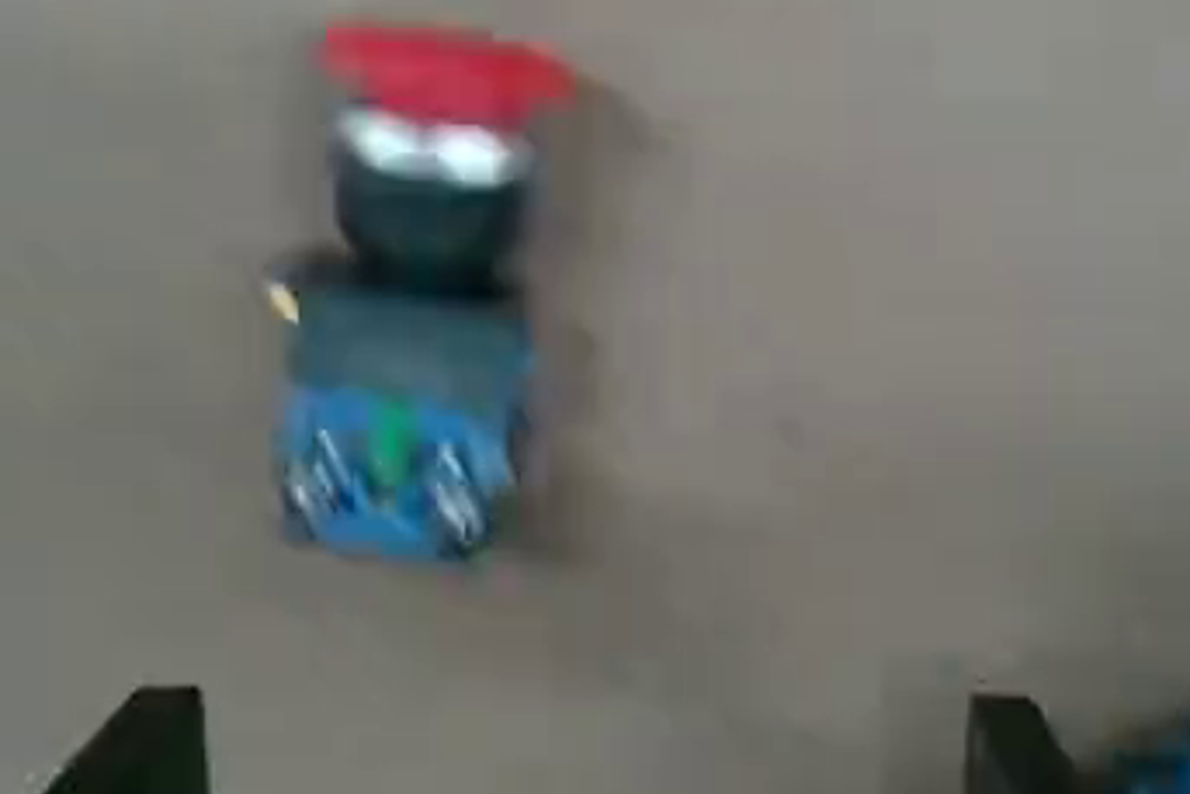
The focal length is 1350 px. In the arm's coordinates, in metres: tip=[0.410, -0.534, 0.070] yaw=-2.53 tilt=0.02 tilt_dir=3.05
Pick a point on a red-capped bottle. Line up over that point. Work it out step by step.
Red-capped bottle: at (407, 303)
Spot straight below the gripper: (616, 528)
Gap right in the picture ≈ -0.031 m
Gap up in the picture ≈ 0.040 m
Picture right, in the arm's axes = (cos(yaw), sin(yaw)) = (cos(-2.53), sin(-2.53)) = (-0.819, -0.574)
Picture up, in the arm's axes = (-sin(yaw), cos(yaw)) = (0.574, -0.819)
Move = gap right × picture right + gap up × picture up = -0.031 × (-0.819, -0.574) + 0.040 × (0.574, -0.819) = (0.048, -0.015) m
New position = tip + move = (0.410, -0.534) + (0.048, -0.015) = (0.458, -0.549) m
Distance to move = √(0.048² + (-0.015)²) = 0.050 m
Lined up before the move (within 0.02 m)? 0.050 ≥ 0.02, so no
